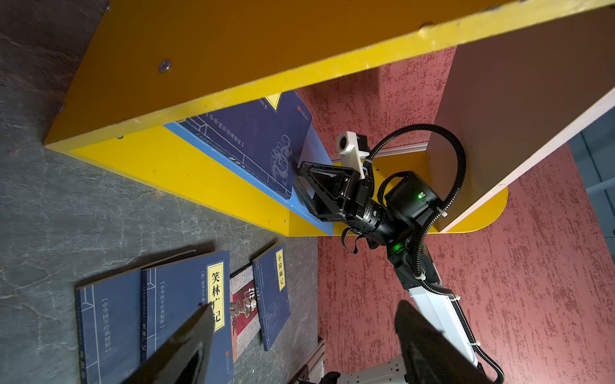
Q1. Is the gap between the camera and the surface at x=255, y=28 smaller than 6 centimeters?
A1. No

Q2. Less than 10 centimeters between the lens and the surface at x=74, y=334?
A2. No

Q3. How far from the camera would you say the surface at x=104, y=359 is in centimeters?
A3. 21.0

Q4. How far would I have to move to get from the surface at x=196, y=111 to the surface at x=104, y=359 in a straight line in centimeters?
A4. 24.8

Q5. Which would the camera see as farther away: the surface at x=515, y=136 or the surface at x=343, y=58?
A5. surface at x=515, y=136

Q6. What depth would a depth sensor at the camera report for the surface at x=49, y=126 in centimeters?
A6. 19.6

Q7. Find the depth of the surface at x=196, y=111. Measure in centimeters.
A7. 14.0

